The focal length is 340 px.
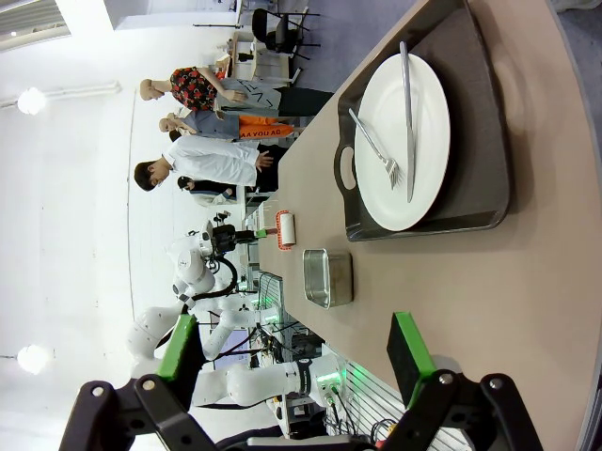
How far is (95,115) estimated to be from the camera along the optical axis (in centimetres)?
382.4

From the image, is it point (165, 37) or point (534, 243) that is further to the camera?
point (165, 37)

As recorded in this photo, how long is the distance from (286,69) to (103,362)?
4.522m

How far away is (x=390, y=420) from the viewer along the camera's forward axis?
79.6 centimetres

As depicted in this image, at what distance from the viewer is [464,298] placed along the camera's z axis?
380 mm

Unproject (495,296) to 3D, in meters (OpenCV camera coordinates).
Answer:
(0.213, 0.071, 0.330)

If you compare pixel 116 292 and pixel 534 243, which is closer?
pixel 534 243

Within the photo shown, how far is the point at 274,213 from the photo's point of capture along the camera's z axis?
232.8 cm

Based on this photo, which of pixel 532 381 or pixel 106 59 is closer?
pixel 532 381

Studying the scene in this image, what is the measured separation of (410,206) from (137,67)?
478.6 cm

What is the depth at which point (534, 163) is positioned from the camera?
273 millimetres

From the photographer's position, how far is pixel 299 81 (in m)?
4.023

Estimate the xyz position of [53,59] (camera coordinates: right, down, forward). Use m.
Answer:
(-3.553, -2.458, 3.485)

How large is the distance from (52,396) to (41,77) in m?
4.507

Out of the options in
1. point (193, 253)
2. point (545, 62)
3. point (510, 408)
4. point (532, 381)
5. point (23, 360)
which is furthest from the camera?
point (23, 360)

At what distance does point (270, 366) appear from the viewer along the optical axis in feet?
3.633

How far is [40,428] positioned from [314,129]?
5.582 m

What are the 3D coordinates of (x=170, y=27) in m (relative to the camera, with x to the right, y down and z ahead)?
(-1.752, -2.725, 3.756)

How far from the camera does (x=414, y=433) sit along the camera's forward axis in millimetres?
77

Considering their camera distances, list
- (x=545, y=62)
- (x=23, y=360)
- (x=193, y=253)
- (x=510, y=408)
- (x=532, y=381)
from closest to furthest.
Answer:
(x=510, y=408) < (x=545, y=62) < (x=532, y=381) < (x=193, y=253) < (x=23, y=360)

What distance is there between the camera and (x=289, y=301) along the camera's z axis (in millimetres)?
1229

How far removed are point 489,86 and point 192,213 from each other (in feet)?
13.926

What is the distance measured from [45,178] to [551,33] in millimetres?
5005
